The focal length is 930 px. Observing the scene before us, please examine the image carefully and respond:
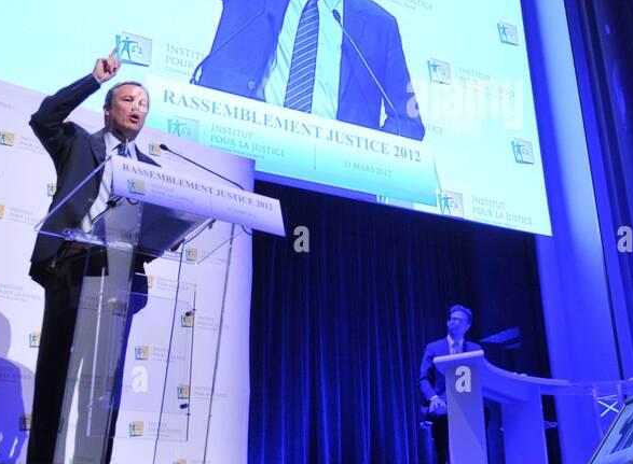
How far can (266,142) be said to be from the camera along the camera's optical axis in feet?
14.2

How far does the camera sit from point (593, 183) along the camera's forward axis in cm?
572

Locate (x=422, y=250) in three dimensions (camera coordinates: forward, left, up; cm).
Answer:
(606, -69, -12)

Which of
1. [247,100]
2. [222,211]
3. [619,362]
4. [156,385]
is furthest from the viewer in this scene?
[619,362]

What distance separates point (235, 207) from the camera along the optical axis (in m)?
2.37

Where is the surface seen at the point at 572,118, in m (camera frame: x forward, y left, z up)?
(5.97, -1.70, 0.75)

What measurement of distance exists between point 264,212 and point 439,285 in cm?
375

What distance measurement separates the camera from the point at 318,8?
15.5 ft

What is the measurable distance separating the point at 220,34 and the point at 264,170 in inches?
27.6

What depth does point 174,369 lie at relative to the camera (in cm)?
277

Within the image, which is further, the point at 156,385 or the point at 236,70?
the point at 236,70

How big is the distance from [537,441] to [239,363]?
1548 millimetres

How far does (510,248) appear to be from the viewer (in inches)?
243

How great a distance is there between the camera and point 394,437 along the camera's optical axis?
554cm

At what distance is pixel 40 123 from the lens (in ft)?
8.83

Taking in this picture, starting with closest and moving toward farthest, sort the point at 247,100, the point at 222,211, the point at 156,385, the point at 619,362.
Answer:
the point at 222,211
the point at 156,385
the point at 247,100
the point at 619,362

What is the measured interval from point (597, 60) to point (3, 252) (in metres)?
3.80

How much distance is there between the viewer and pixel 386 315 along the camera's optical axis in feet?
19.0

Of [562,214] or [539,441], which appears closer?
[539,441]

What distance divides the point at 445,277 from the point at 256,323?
141cm

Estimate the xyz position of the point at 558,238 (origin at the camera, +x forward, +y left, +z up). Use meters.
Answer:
(5.99, -1.59, -0.05)

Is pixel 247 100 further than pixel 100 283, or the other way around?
pixel 247 100

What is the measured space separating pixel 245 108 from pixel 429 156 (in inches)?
40.3
